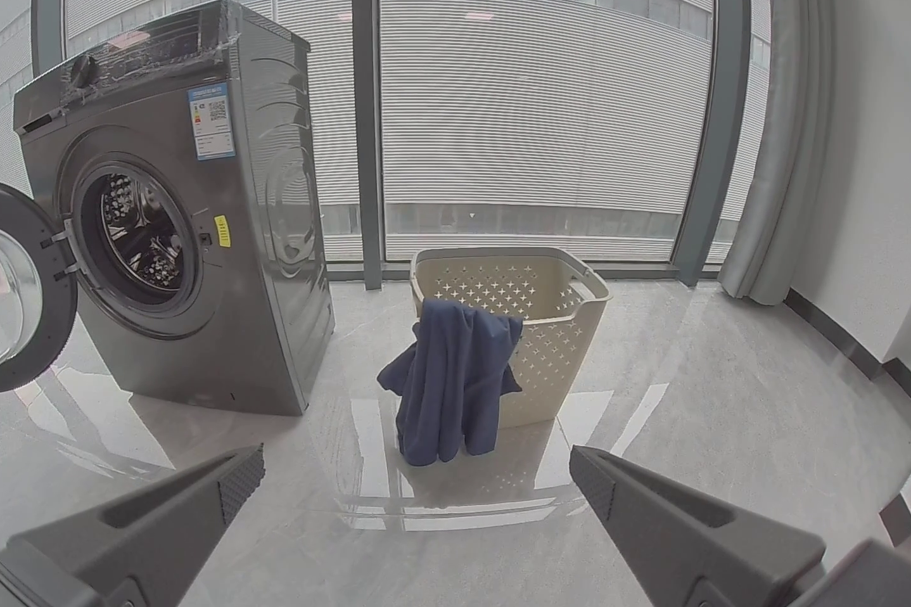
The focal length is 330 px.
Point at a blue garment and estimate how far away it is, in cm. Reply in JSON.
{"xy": [453, 382], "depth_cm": 54.7}
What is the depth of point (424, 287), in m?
0.771
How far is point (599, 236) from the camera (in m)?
1.368
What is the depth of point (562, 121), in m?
1.131
